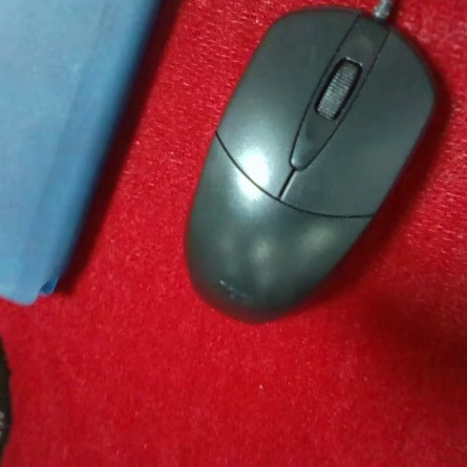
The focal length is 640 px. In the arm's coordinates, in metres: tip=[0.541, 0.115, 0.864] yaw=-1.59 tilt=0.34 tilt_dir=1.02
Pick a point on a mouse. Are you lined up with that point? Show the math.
Mouse: at (326, 115)
Where the gripper would land: (304, 257)
Error right in the picture: about 0.004 m
Error up in the picture: about 0.043 m
Picture right, in the arm's axes = (cos(yaw), sin(yaw)) = (cos(-1.59), sin(-1.59)) = (-0.019, -1.000)
Picture up, in the arm's axes = (-sin(yaw), cos(yaw)) = (1.000, -0.019)
Move = error right * picture right + error up * picture up = 0.004 * (-0.019, -1.000) + 0.043 * (1.000, -0.019) = (0.043, -0.005) m
Target = tip + move = (0.541, 0.115) + (0.043, -0.005) = (0.584, 0.110) m
Distance to move = sqrt(0.043^2 + (-0.005)^2) = 0.043 m
Lined up (within 0.02 m)? 0.043 >= 0.02, so no
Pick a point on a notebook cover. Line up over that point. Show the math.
Notebook cover: at (33, 73)
Where the gripper would land: (304, 257)
Error right in the picture: about -0.096 m
Error up in the picture: about 0.053 m
Picture right, in the arm's axes = (cos(yaw), sin(yaw)) = (cos(-1.59), sin(-1.59)) = (-0.019, -1.000)
Picture up, in the arm's axes = (-sin(yaw), cos(yaw)) = (1.000, -0.019)
Move = error right * picture right + error up * picture up = -0.096 * (-0.019, -1.000) + 0.053 * (1.000, -0.019) = (0.055, 0.095) m
Target = tip + move = (0.541, 0.115) + (0.055, 0.095) = (0.596, 0.210) m
Distance to move = sqrt(0.055^2 + 0.095^2) = 0.110 m
Lined up already (within 0.02 m)? 0.110 >= 0.02, so no
